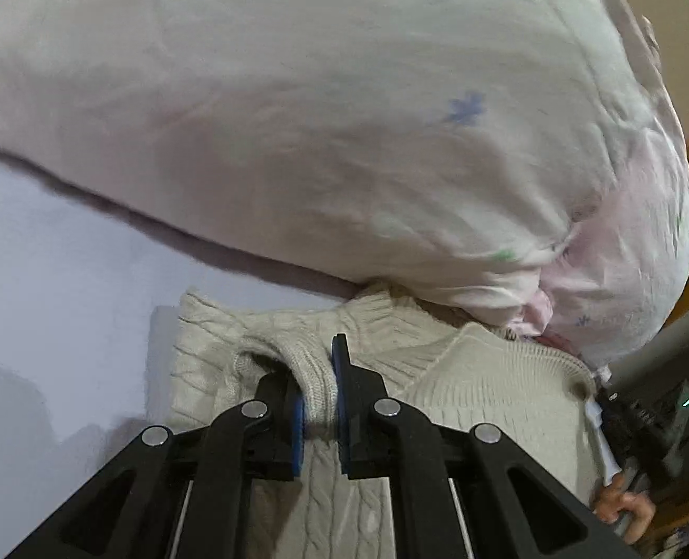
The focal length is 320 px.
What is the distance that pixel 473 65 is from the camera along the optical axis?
0.104 metres

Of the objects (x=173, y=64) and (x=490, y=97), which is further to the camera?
(x=490, y=97)

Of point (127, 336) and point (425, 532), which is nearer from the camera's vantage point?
point (425, 532)

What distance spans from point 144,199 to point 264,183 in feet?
0.203

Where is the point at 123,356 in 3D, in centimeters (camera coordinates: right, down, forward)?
(-9.2, 3.4, 11.1)

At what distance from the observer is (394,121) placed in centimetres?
11.8

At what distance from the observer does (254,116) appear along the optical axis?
0.352 feet

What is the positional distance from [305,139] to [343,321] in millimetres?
109

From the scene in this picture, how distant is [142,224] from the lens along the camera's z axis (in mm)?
145

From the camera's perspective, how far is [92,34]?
0.226ft

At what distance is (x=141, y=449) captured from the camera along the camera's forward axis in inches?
2.19

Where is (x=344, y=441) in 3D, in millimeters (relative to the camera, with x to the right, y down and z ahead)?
(0, 41, 75)

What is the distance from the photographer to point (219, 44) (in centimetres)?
8.6

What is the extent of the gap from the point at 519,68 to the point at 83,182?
0.705 ft

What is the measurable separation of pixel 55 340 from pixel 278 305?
118 mm

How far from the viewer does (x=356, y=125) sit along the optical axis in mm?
117
